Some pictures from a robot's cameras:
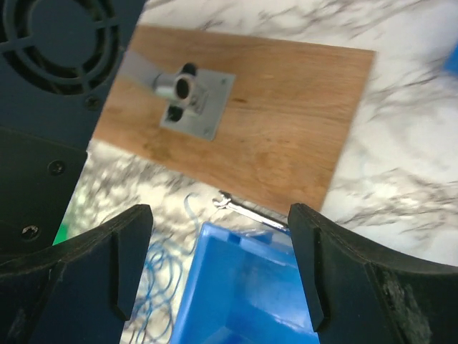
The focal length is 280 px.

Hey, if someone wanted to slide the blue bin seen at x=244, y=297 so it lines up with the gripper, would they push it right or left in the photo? left
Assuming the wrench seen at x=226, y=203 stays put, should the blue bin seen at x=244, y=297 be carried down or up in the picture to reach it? up
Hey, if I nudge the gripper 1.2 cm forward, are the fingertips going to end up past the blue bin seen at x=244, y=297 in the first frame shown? no
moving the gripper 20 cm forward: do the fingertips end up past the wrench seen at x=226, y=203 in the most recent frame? yes
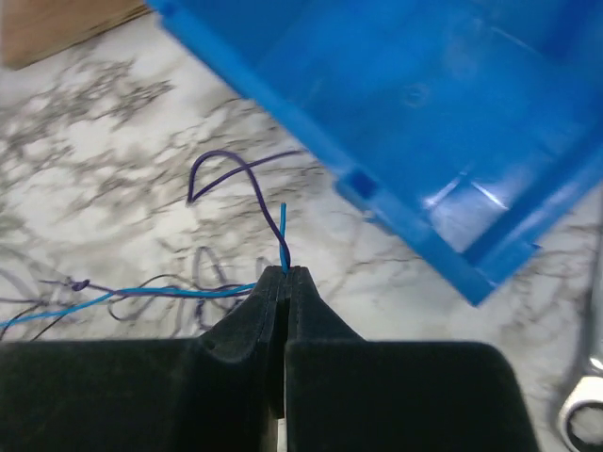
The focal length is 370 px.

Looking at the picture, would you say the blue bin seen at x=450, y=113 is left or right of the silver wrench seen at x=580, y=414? left
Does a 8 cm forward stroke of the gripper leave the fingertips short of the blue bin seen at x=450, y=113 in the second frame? yes
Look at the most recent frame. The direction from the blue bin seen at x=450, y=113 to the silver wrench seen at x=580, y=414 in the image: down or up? down
